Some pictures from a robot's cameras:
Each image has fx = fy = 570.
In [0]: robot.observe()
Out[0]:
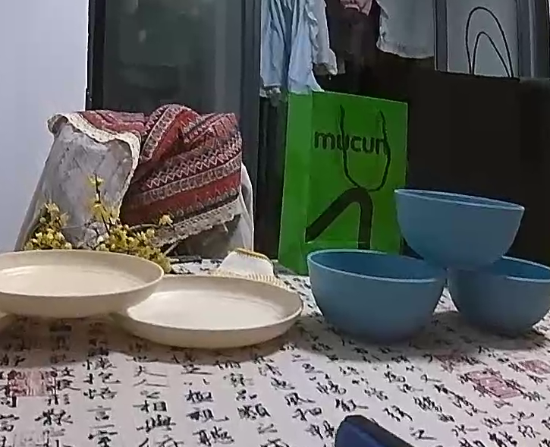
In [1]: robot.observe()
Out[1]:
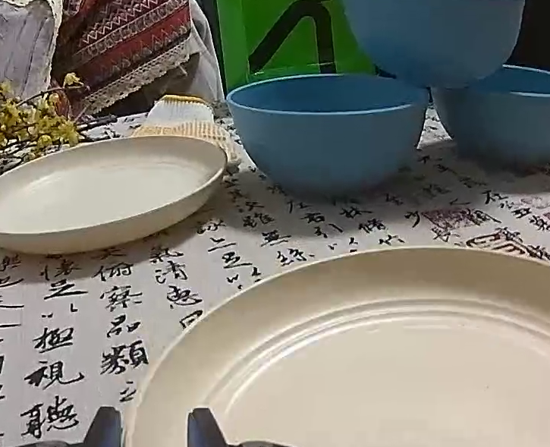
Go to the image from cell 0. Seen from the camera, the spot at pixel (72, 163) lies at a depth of 49.6 in.
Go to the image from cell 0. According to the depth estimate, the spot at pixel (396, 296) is 21.0 in from the camera.
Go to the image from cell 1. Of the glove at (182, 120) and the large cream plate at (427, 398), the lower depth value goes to the large cream plate.
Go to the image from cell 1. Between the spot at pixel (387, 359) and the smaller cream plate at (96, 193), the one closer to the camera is the spot at pixel (387, 359).
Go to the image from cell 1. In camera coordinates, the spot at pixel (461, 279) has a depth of 9.9 in.
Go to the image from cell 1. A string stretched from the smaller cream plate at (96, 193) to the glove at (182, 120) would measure 7.2 in.
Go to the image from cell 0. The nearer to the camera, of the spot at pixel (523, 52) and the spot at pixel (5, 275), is the spot at pixel (5, 275).
